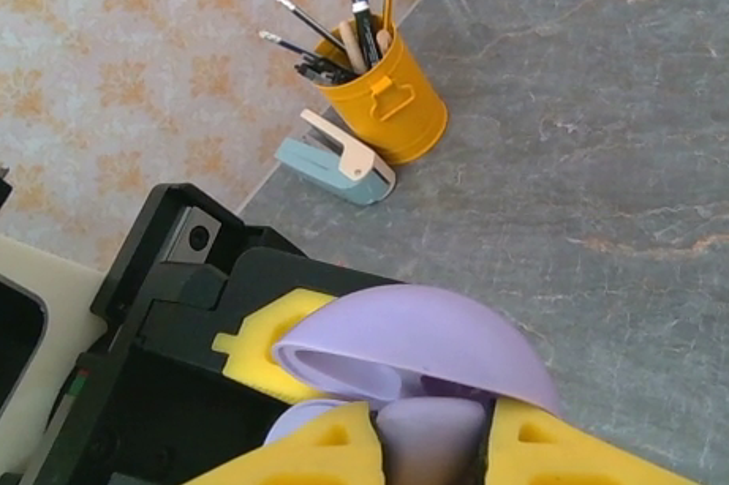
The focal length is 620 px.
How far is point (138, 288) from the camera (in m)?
0.139
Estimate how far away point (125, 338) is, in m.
0.124
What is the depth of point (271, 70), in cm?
74.2
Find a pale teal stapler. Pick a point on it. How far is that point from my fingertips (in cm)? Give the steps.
Where the fingertips would meet: pixel (442, 437), depth ~ 9.3 cm
Pale teal stapler: pixel (340, 163), depth ~ 59.7 cm
Forward = object depth - fingertip depth = 59.7 - 9.3 = 50.4 cm
Right of the fingertips ~ -9.6 cm
Down from the fingertips ~ -7.5 cm
Straight-line distance = sqrt(forward**2 + right**2 + down**2) = sqrt(50.4**2 + (-9.6)**2 + (-7.5)**2) = 51.9 cm
